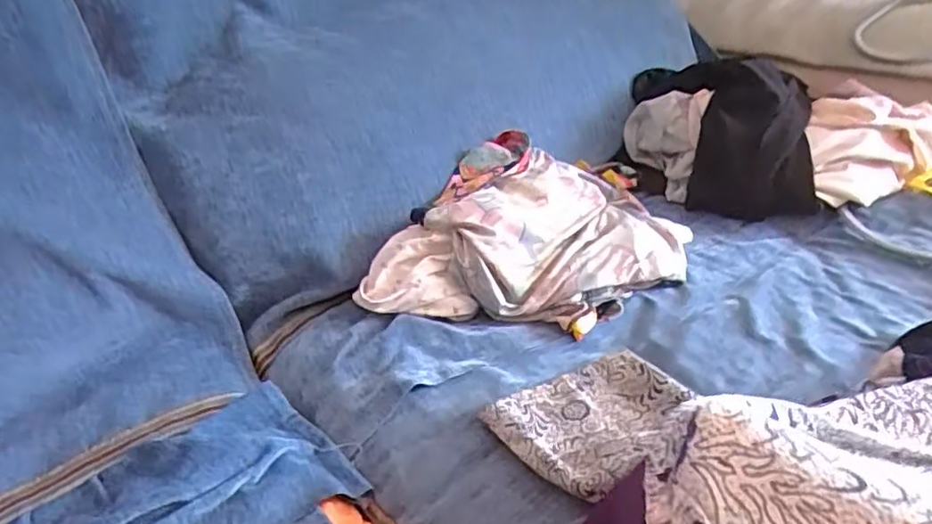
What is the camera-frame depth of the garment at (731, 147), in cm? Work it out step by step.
Edge pixels: (613, 157), (811, 157)
Real size parallel to the image plane ≈ 23.6 cm
Size in pixels = 811 − 613 = 198 px
Focal length ≈ 640 px
Distance from the camera = focal length × real size ÷ size in pixels = 640 × 23.6 ÷ 198 = 76.3 cm
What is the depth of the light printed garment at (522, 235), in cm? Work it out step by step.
Edge pixels: (363, 277), (686, 277)
Real size parallel to the image plane ≈ 31.7 cm
Size in pixels = 686 − 363 = 323 px
Distance from the camera = focal length × real size ÷ size in pixels = 640 × 31.7 ÷ 323 = 62.8 cm
